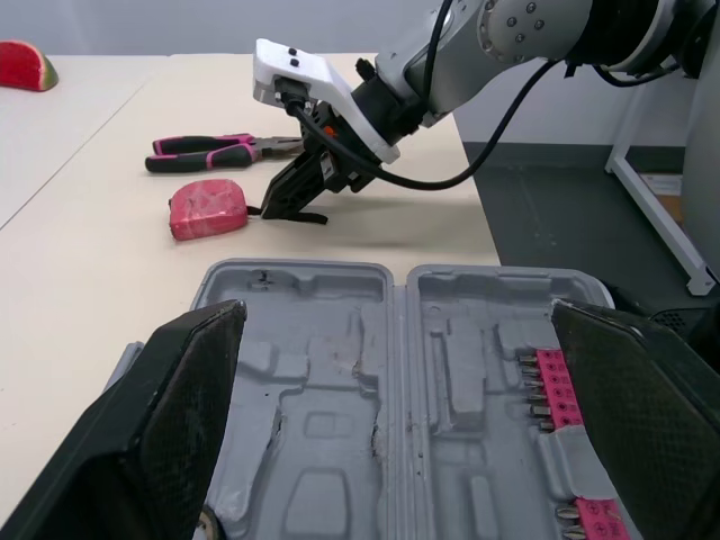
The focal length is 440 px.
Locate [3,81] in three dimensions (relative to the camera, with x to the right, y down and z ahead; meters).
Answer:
(-0.450, -0.238, 0.548)

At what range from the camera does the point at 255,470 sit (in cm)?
19.8

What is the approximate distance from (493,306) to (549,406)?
72 mm

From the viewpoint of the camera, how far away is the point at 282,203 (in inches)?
13.49

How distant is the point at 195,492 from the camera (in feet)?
0.229

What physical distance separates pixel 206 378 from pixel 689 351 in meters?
0.078

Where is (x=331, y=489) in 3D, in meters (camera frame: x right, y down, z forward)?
(-0.014, 0.096, 0.194)

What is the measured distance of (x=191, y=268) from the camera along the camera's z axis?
0.310 m

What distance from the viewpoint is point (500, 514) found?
0.608ft

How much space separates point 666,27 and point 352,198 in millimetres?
232

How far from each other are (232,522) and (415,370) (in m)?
0.108

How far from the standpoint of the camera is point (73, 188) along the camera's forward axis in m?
0.393

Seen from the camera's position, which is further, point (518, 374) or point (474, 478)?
point (518, 374)

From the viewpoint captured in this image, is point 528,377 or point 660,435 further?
point 528,377

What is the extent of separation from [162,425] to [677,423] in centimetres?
7.2

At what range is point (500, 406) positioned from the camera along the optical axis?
22.4 cm

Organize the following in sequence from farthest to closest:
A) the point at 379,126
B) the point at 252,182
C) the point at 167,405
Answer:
the point at 252,182 → the point at 379,126 → the point at 167,405

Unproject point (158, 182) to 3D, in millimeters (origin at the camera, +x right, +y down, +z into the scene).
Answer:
(-184, -80, 396)

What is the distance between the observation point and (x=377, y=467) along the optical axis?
202mm

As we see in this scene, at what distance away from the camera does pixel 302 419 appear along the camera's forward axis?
0.221 metres

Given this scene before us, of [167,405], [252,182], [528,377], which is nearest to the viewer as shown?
[167,405]

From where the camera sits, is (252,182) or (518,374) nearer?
(518,374)

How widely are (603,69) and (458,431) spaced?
0.256 meters
